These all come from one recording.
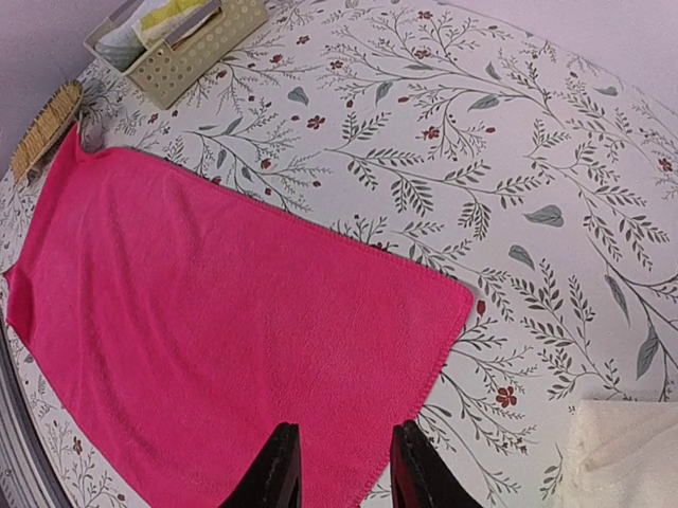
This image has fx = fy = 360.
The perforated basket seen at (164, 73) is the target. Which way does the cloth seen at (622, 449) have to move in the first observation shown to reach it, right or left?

left

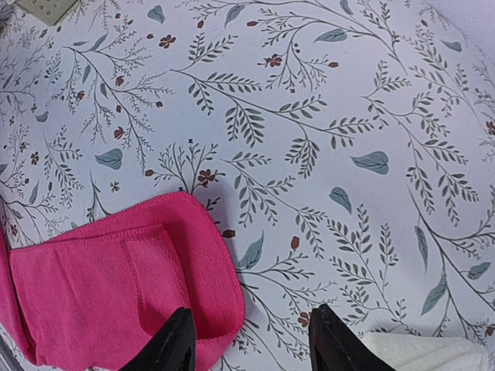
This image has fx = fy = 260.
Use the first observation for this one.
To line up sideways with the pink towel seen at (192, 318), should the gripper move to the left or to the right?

left

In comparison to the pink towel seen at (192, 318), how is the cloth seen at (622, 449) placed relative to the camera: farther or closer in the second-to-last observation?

closer

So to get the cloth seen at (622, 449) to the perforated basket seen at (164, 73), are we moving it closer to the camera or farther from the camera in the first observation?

farther

